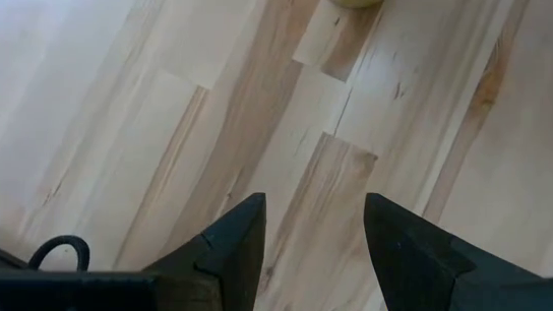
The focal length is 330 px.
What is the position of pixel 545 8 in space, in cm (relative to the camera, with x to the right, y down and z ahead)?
(20.1, -11.0, 23.3)

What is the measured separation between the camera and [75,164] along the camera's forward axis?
0.833 feet

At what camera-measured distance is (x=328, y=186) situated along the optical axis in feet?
0.778

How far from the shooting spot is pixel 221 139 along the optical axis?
0.246 metres

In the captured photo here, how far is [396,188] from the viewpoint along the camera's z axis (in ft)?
0.765

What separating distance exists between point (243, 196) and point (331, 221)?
0.217ft

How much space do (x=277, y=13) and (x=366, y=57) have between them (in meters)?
0.076

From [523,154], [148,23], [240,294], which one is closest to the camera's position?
[240,294]

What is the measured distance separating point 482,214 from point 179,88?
0.240 m

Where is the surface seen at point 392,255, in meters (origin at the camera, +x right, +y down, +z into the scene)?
(0.030, 0.026, 0.083)

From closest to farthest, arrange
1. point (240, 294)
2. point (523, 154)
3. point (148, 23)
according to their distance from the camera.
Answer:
point (240, 294) → point (523, 154) → point (148, 23)

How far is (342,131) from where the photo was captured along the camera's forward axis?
239 millimetres

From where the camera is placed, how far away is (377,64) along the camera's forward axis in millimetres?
241

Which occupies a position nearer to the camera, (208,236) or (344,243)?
(208,236)

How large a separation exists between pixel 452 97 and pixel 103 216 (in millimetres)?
273

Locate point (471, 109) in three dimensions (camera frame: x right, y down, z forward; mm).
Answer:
(142, -34, 233)

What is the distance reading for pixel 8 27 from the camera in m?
0.267

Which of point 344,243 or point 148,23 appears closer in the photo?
point 344,243

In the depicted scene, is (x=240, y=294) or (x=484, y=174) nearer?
(x=240, y=294)

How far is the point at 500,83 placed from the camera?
0.232 metres

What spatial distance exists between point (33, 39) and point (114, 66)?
71 mm

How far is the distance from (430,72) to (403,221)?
0.193 metres

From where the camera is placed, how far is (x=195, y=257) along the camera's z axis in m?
0.064
